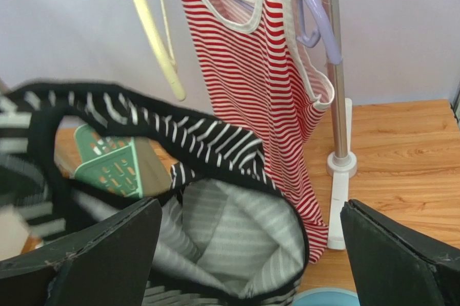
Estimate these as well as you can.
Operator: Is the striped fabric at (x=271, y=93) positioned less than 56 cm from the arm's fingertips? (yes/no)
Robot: yes
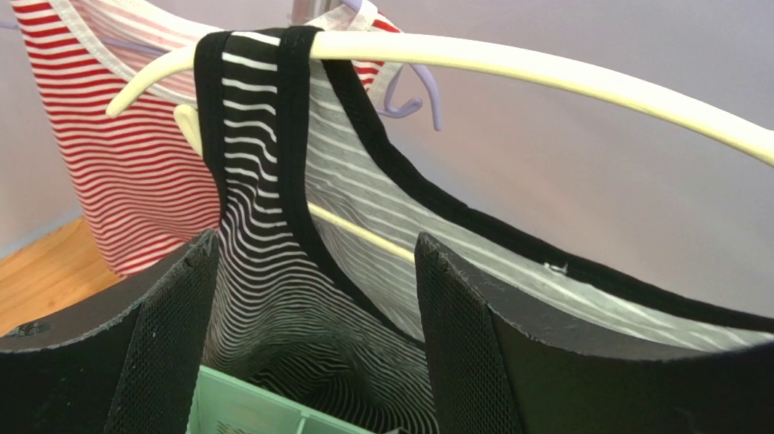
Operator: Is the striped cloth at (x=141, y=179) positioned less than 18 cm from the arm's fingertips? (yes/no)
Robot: no
